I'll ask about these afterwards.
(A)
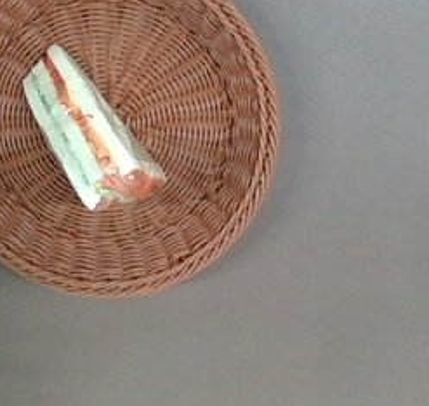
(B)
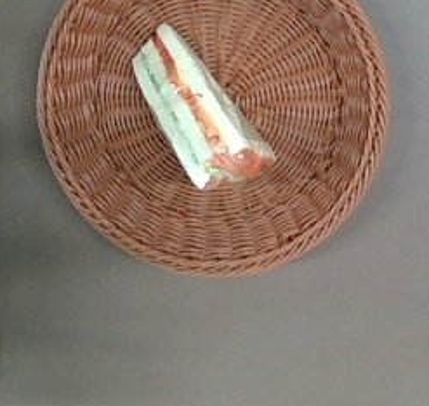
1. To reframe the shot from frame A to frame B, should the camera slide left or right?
left
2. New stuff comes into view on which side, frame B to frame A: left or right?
right
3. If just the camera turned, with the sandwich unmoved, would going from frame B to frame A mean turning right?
yes
